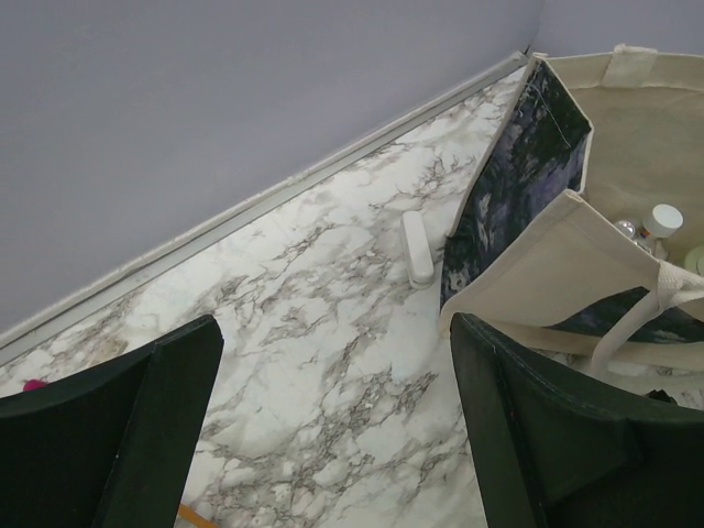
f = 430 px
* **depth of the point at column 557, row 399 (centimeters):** 7.5
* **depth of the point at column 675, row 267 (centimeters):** 27.0
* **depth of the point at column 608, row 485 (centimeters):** 6.0
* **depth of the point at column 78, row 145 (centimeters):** 43.0
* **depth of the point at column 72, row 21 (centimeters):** 35.2
